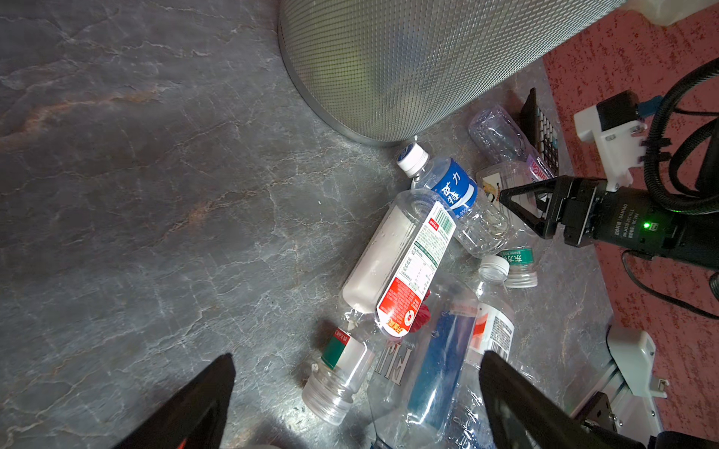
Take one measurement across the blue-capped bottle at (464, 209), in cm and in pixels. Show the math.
Real size ≈ 16.3 cm
Edges: (408, 145), (500, 249)
Size in pixels = sqrt((500 - 408)^2 + (249 - 145)^2) = 139 px
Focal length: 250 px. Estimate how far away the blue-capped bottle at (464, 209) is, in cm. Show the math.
Distance from the camera = focal length * real size / size in pixels = 250 * 16.3 / 139 = 29.3 cm
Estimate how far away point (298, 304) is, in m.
0.24
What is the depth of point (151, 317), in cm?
18.5
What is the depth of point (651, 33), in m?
0.48
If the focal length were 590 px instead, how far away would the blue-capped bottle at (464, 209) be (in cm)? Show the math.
Distance from the camera = focal length * real size / size in pixels = 590 * 16.3 / 139 = 69.2 cm
